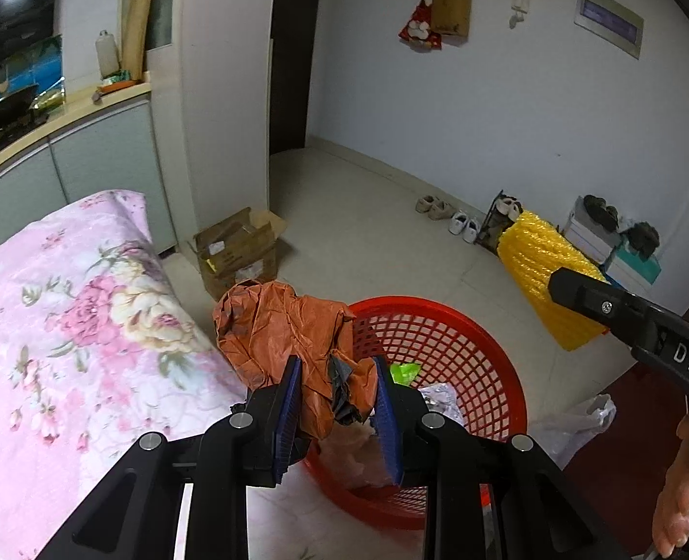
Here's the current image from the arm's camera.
Q1. How far off is the spot at pixel column 199, row 281 from whoever took this picture? Roughly is fine.
A1. about 1.12 meters

Q2. What is the depth value of the spot at pixel column 115, row 203? Roughly is fine.
A2. about 0.33 meters

Q3. Which object, the spot at pixel column 480, row 286 or the spot at pixel column 250, row 102, has more distance to the camera?
A3. the spot at pixel column 480, row 286

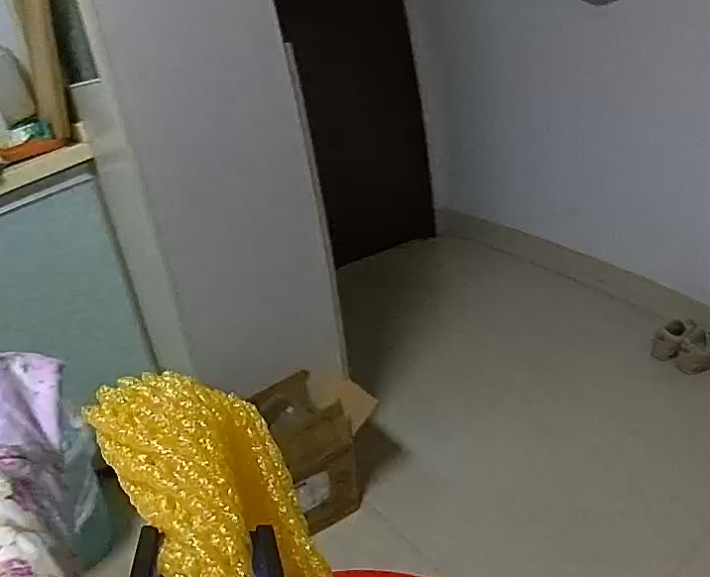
Q4. How far off is the spot at pixel column 371, row 305 from whoever took this picture? Roughly is fine.
A4. about 2.00 meters

Q5. What is the depth value of the spot at pixel column 164, row 40? Roughly is fine.
A5. about 0.87 meters

Q6. Which object, the spot at pixel column 202, row 311 or the spot at pixel column 400, row 256, has more distance to the camera?
A6. the spot at pixel column 400, row 256

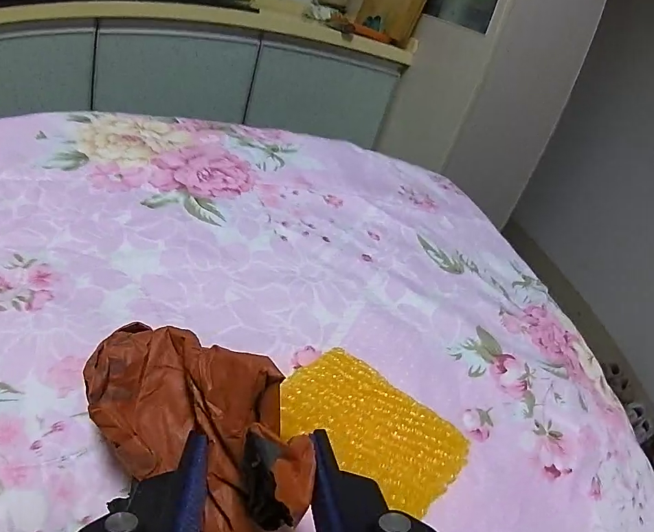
Q7. How far off is the spot at pixel column 589, row 185 from whoever took this picture? Roughly is fine.
A7. about 1.90 meters

Q8. What is the depth value of the spot at pixel column 29, row 100? Roughly is fine.
A8. about 0.72 meters

Q9. Which object, the spot at pixel column 582, row 348 or the spot at pixel column 435, row 394, has more distance to the camera?
A9. the spot at pixel column 582, row 348

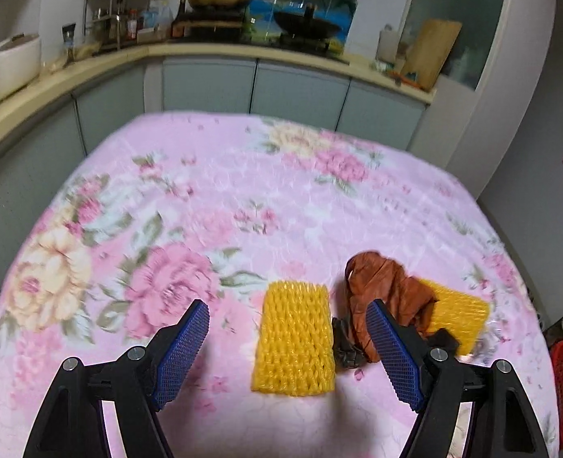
Q10. How far off is the spot at pixel column 164, row 139 from whoever took this picture? Roughly is fine.
A10. about 0.30 meters

Q11. What is the depth value of the spot at pixel column 198, row 287? Roughly is fine.
A11. about 0.17 meters

Q12. Which object, the spot at pixel column 115, row 294 or the spot at pixel column 498, row 242, has more distance to the camera?
A12. the spot at pixel column 498, row 242

